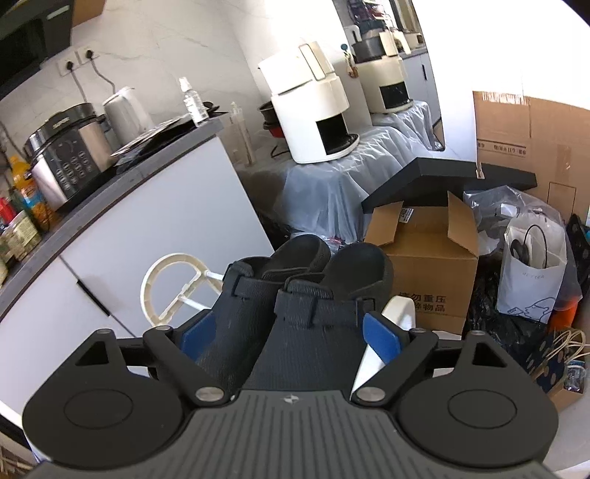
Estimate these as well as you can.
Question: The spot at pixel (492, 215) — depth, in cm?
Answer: Roughly 59.3 cm.

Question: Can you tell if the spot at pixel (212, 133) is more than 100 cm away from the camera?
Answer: No.

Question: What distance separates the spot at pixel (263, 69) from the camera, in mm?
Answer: Roughly 670 mm.

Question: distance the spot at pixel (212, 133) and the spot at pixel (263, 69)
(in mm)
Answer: Roughly 258 mm.

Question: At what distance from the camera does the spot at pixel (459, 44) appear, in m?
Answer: Roughly 0.529 m.

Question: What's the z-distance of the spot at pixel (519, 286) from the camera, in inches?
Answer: Roughly 19.7 in.

